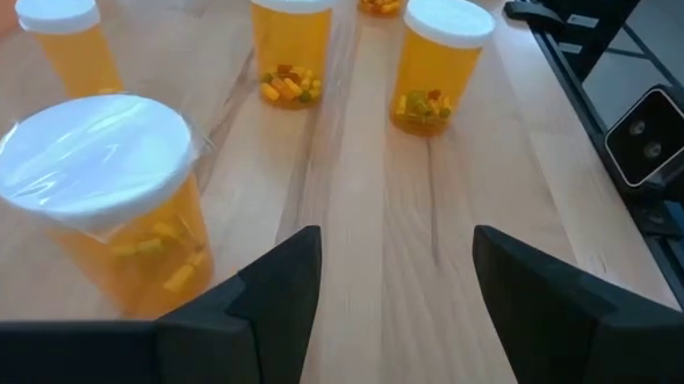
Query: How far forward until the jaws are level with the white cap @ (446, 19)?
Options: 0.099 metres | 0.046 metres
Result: 0.099 metres
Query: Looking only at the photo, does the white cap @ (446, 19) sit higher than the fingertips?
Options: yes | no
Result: yes
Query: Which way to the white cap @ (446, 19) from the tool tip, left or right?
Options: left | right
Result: right
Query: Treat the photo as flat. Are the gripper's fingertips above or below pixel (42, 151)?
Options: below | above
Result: below
